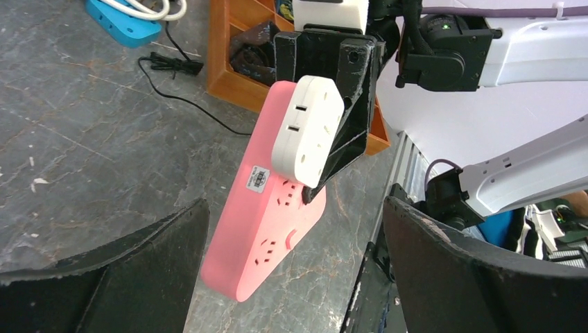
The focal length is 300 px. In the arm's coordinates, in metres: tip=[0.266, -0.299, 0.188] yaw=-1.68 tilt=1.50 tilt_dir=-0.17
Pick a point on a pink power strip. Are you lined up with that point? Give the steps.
Pink power strip: pixel (266, 221)
Going straight down, the gripper lands at: (238, 237)
Gap right in the image ≈ 0.013 m
Gap up in the image ≈ 0.010 m
Image right, in the arm's axes = (cos(yaw), sin(yaw)) = (cos(-1.68), sin(-1.68)) = (-0.109, -0.994)
Image up, in the arm's axes = (-sin(yaw), cos(yaw)) = (0.994, -0.109)
Move = gap right × image right + gap up × image up = 0.013 × (-0.109, -0.994) + 0.010 × (0.994, -0.109) = (0.009, -0.014) m
New position = tip + move = (0.266, -0.299) + (0.009, -0.014) = (0.275, -0.313) m
Length of the move = √(0.009² + (-0.014)²) = 0.017 m
Lined up (within 0.02 m)? 0.017 < 0.02, so yes
